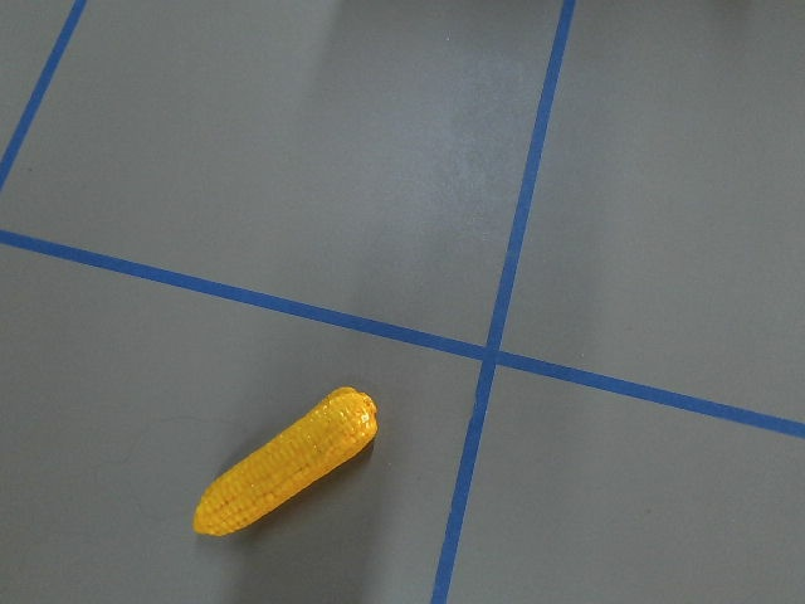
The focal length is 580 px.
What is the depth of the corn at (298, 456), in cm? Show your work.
True size ~ 13.5 cm
Edge pixels: (199, 531), (372, 402)
Size in pixels = sqrt((372 - 199)**2 + (531 - 402)**2) = 216 px
Depth = focal length * true size / size in pixels = 580 * 13.5 / 216 = 36.2 cm
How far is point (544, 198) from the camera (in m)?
0.443
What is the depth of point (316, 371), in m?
0.415
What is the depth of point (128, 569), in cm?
38.7
